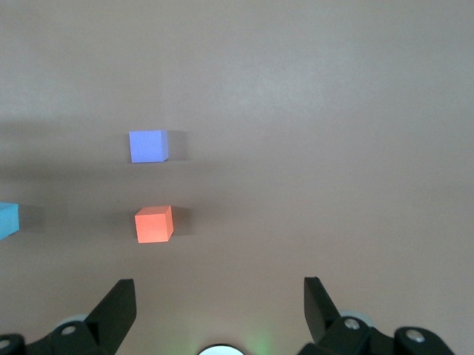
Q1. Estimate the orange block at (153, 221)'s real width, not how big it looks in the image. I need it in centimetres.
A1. Best guess: 7.1 cm.

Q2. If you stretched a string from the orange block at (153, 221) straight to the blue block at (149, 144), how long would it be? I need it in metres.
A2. It comes to 0.155 m.

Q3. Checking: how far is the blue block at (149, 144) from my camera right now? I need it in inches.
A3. Roughly 21.6 in.

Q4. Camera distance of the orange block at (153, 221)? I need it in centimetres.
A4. Approximately 57.9 cm.

